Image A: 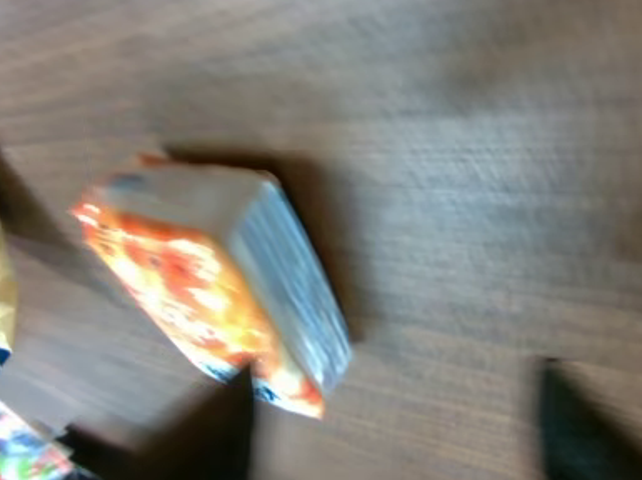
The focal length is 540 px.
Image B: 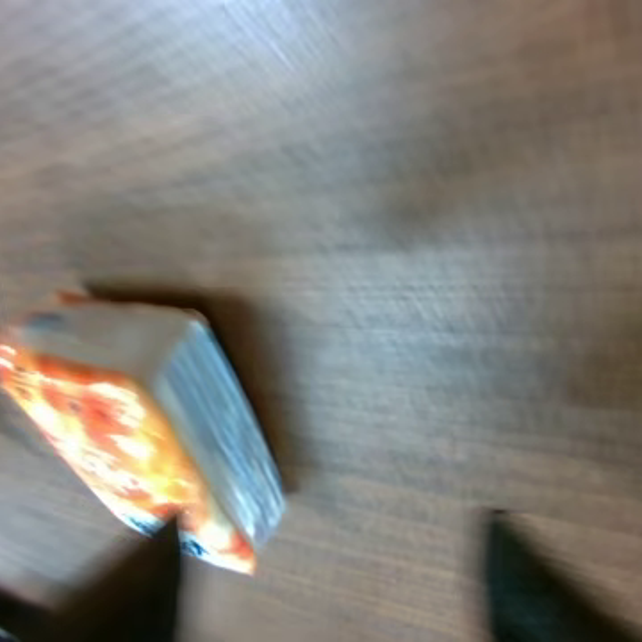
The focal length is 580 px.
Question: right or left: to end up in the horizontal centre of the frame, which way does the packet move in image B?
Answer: right

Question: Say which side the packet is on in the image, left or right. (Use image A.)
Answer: left

